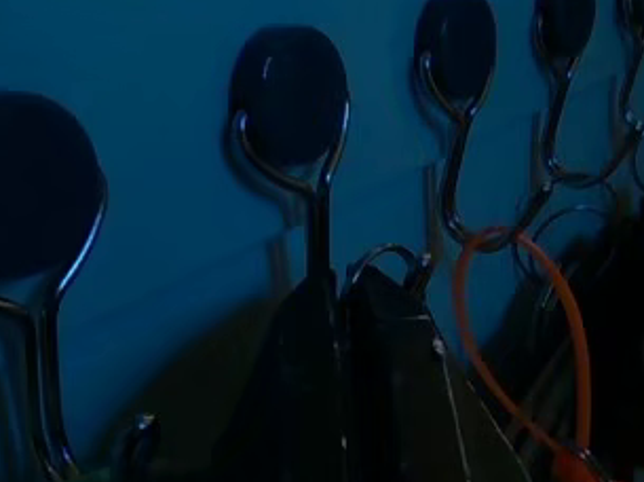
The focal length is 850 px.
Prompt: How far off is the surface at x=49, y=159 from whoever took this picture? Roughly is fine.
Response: Roughly 9 cm.

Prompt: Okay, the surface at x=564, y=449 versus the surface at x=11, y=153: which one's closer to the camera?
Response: The surface at x=11, y=153, it seems.

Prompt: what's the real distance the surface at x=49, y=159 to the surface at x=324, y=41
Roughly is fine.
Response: Approximately 4 cm.

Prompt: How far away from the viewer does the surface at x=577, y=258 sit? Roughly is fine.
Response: It's 20 cm away.

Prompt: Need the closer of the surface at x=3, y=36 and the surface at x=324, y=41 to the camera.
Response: the surface at x=3, y=36

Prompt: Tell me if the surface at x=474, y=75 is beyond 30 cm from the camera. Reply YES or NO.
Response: NO

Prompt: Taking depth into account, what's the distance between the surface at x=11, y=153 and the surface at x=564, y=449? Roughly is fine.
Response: My estimate is 11 cm.

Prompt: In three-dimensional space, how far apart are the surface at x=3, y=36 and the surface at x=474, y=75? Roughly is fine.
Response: 9 cm

